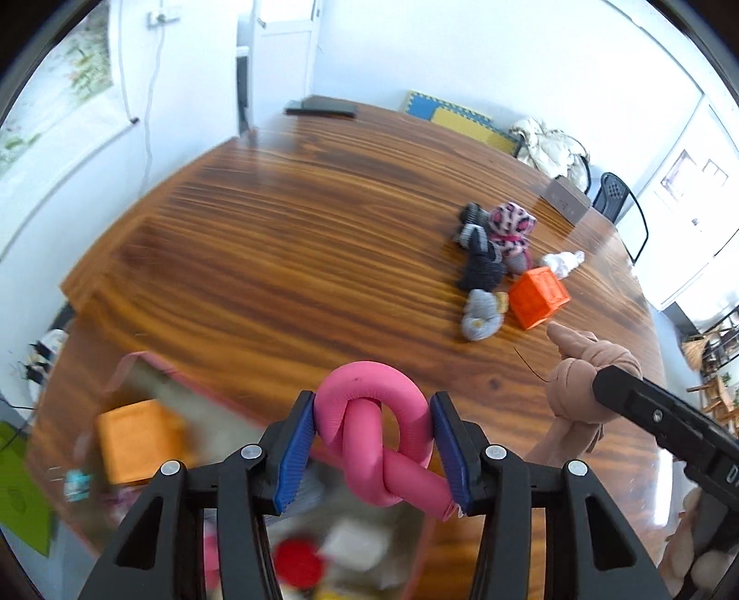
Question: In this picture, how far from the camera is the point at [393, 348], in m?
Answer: 0.248

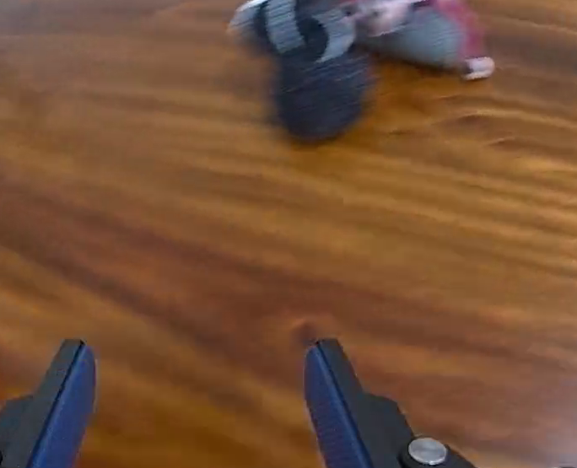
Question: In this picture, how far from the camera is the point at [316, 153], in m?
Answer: 0.250

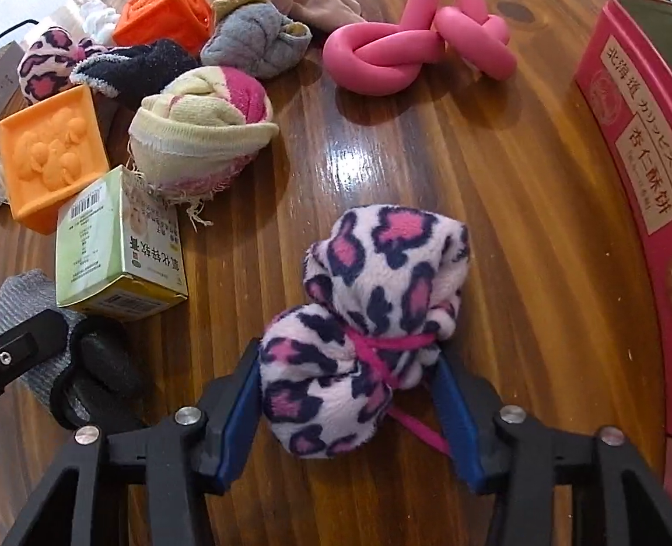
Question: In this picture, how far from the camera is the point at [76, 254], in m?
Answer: 0.108

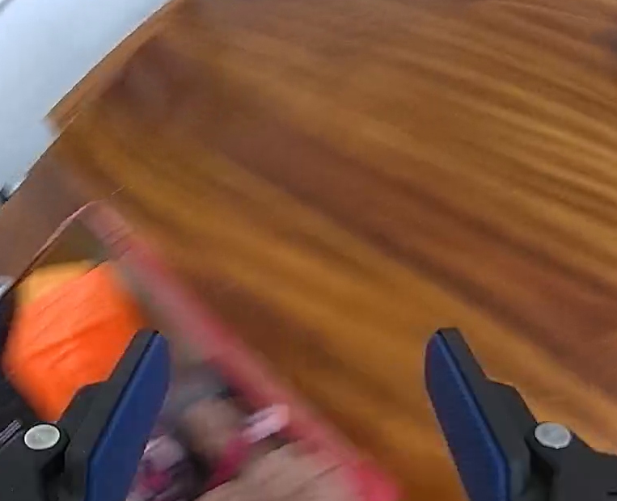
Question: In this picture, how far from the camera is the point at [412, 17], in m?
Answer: 0.328

